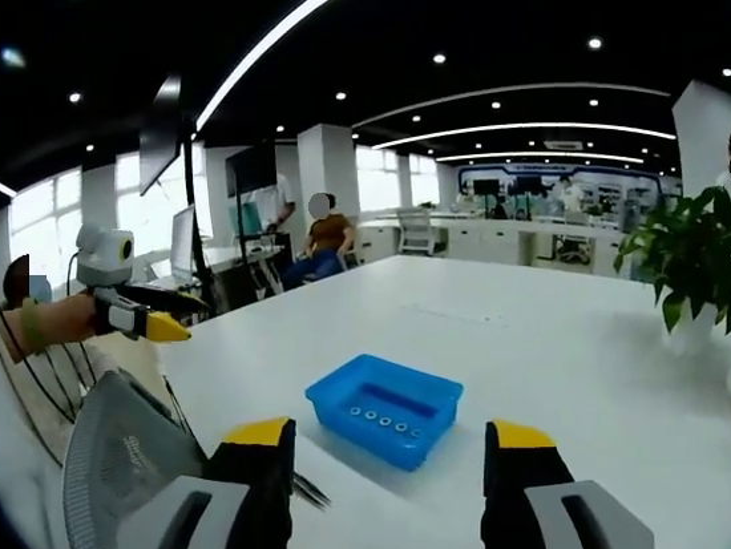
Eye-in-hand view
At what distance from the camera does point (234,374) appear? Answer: About 0.47 m.
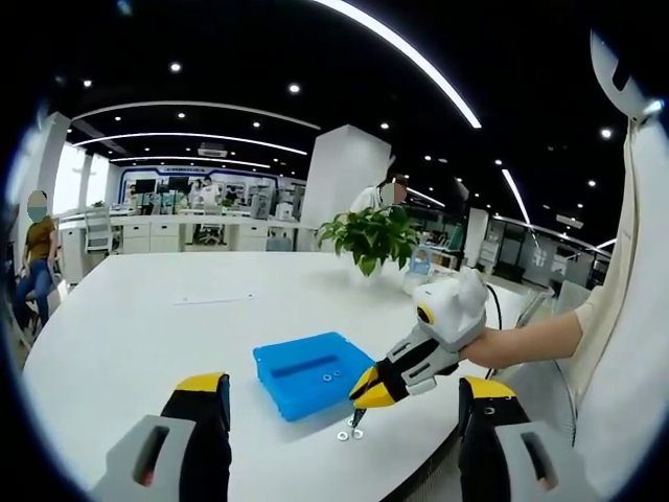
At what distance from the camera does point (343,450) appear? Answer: About 0.21 m.
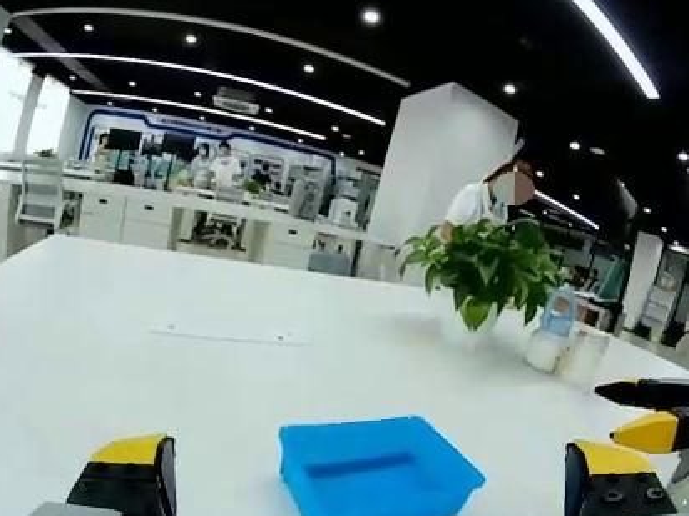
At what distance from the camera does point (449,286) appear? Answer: About 0.79 m.
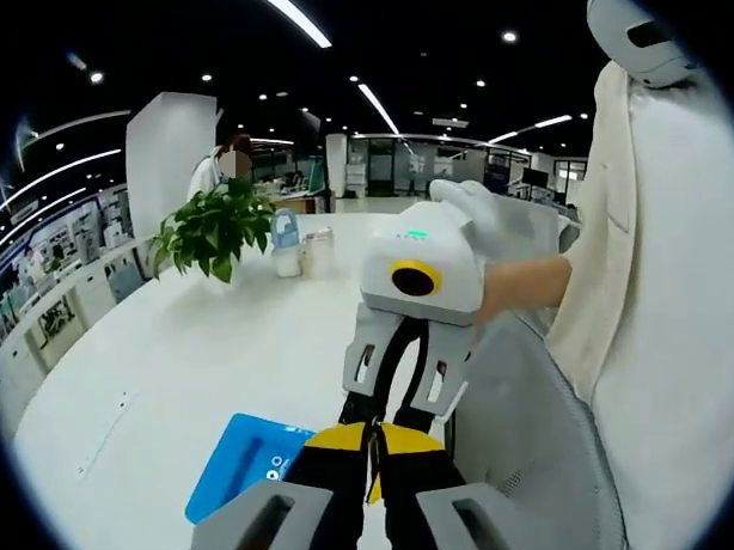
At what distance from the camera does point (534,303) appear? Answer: About 0.22 m.
